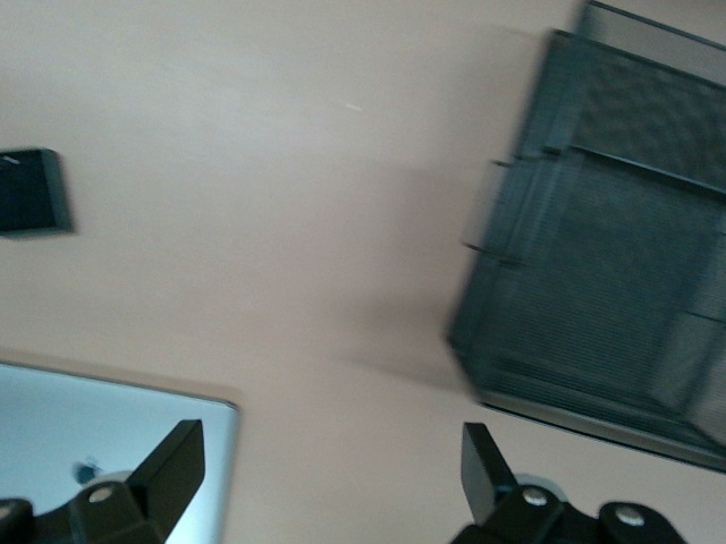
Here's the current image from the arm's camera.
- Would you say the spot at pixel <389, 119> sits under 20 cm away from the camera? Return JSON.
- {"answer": false}
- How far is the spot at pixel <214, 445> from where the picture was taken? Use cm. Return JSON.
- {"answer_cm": 48.7}
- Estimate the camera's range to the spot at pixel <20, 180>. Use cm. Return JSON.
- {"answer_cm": 43.3}
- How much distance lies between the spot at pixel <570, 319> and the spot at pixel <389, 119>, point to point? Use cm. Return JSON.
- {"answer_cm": 27.9}
